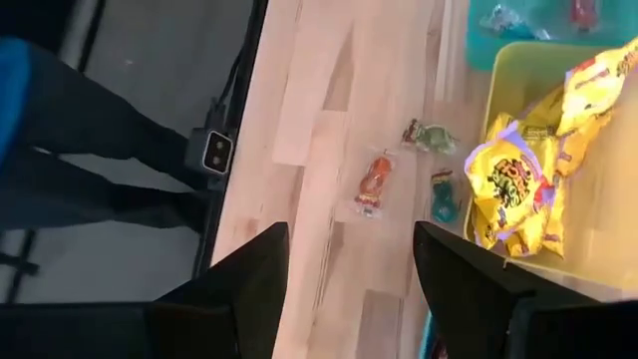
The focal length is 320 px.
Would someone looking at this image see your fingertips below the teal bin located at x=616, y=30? yes
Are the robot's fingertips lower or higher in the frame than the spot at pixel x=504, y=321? higher
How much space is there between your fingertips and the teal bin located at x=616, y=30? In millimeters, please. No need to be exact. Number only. 390
